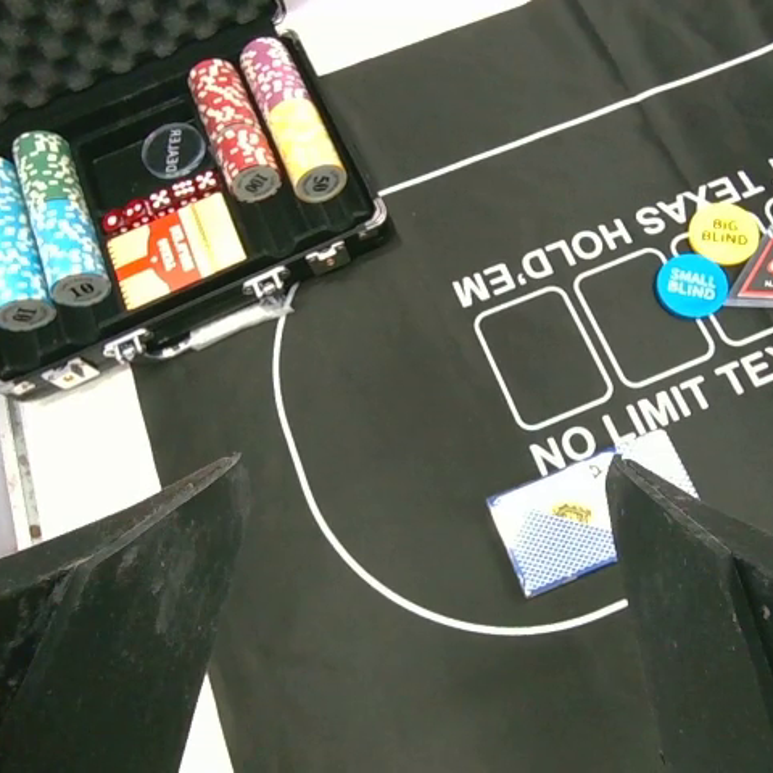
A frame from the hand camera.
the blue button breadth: 5.0 centimetres
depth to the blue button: 45.3 centimetres
